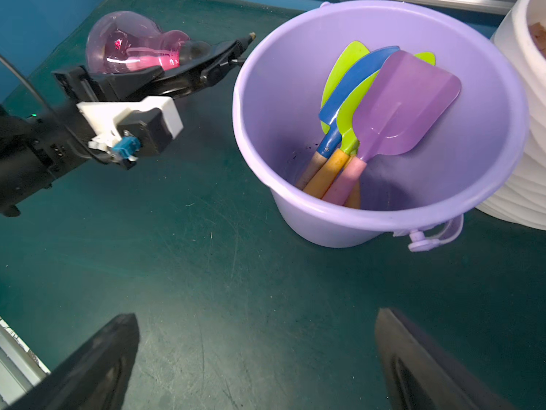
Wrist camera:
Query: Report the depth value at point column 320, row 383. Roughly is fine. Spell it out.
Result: twenty-eight centimetres
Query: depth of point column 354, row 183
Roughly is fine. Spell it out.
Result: twenty-eight centimetres
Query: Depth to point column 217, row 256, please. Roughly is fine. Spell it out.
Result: thirty-four centimetres
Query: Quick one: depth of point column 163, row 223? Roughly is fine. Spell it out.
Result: thirty-six centimetres
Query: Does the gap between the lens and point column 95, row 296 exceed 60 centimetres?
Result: no
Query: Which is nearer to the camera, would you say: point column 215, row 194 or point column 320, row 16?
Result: point column 320, row 16
